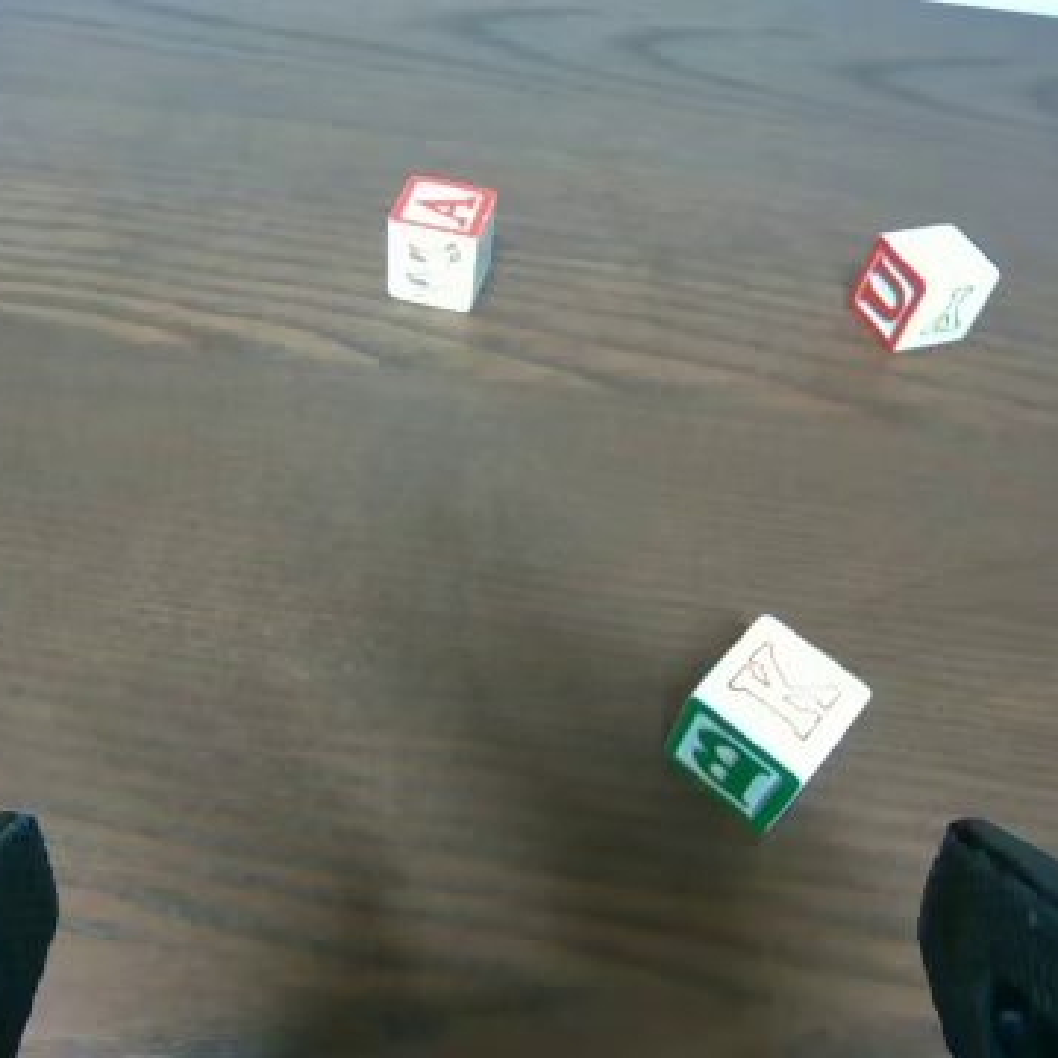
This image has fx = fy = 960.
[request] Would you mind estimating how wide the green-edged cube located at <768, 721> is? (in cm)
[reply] 3.0 cm
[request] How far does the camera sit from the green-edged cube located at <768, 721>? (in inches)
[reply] 8.0 in
